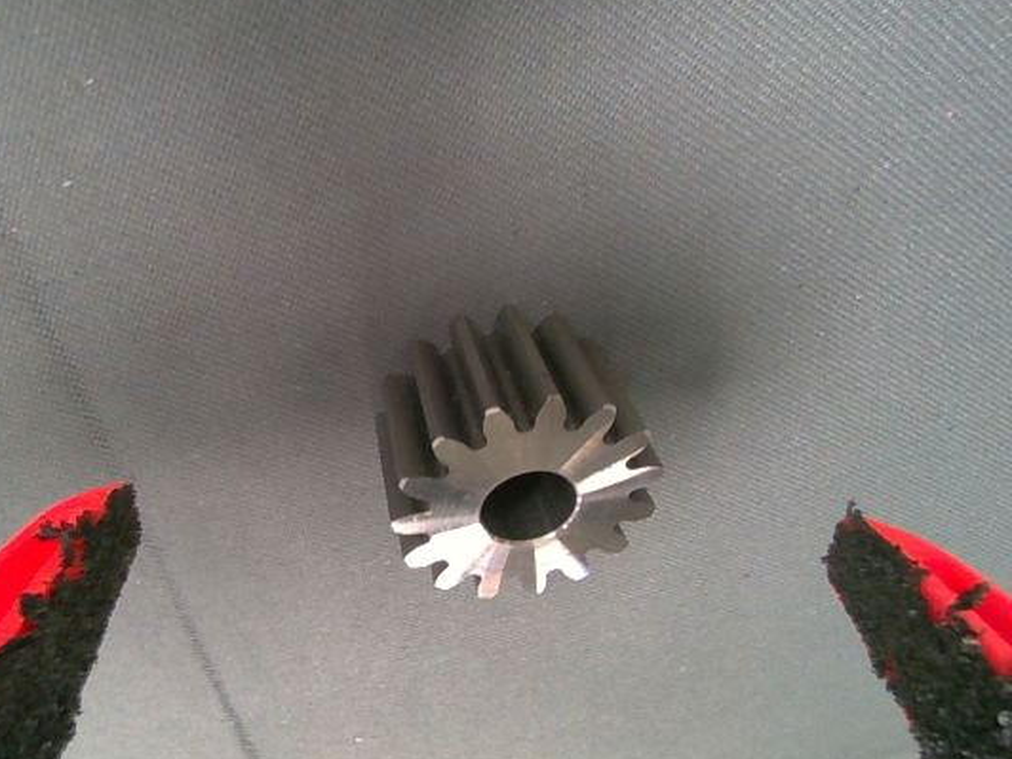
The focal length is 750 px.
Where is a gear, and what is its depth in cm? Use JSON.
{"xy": [520, 455], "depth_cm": 10.6}
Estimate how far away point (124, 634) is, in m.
0.15
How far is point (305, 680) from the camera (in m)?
0.17
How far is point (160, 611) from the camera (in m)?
0.15
